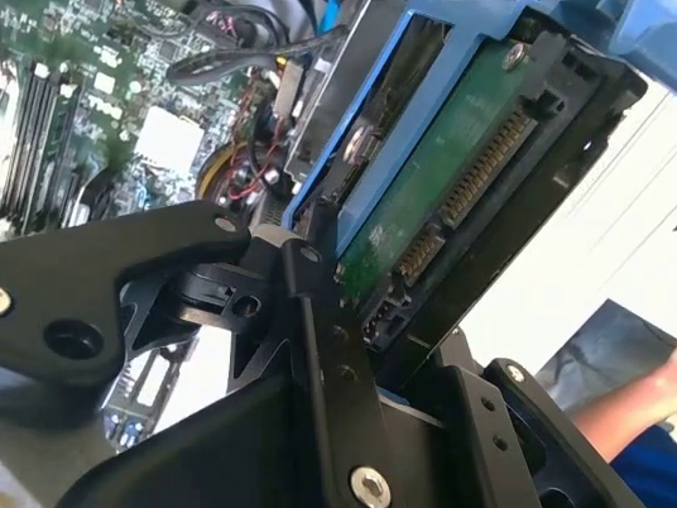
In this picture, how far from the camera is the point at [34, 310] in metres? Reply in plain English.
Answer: 0.07m, roughly.
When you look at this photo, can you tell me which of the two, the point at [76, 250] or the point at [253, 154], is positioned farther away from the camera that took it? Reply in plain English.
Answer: The point at [253, 154] is further.
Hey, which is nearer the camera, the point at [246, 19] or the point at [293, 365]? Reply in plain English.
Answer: Looks like the point at [293, 365].
